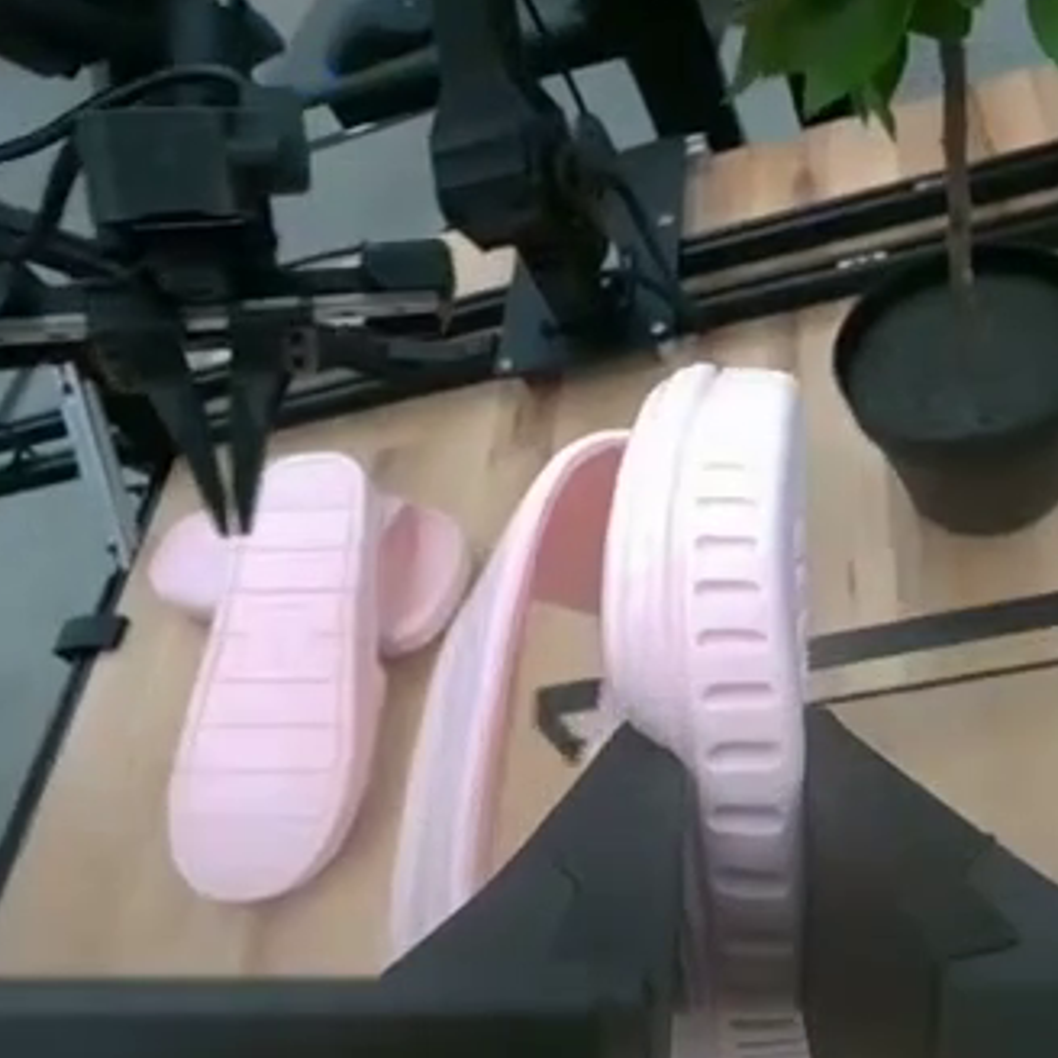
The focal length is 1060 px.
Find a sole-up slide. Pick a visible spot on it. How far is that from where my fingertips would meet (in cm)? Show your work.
Where the fingertips would meet: at (741, 745), depth ≈ 10.9 cm
Sole-up slide: at (285, 711), depth ≈ 55.7 cm
Forward = object depth − fingertip depth = 55.7 − 10.9 = 44.8 cm
Right of the fingertips ≈ -19.7 cm
Down from the fingertips ≈ 5.8 cm
Straight-line distance = √(forward² + right² + down²) = √(44.8² + (-19.7)² + 5.8²) = 49.3 cm
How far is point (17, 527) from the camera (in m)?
2.485
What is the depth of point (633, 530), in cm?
10.1
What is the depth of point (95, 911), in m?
0.598
